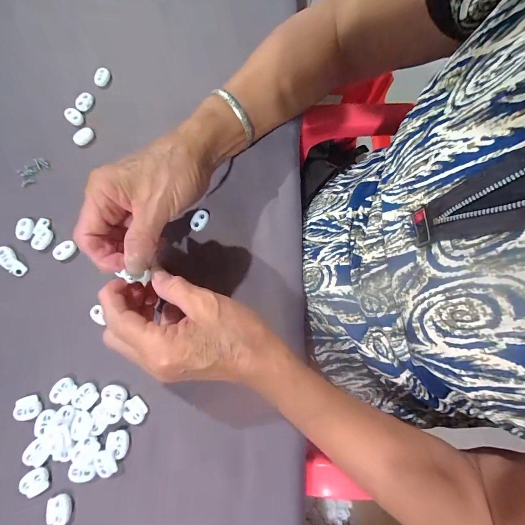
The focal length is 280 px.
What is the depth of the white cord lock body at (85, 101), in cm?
31.6
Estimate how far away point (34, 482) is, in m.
0.23
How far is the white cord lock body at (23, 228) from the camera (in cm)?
28.0
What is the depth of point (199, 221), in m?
0.28
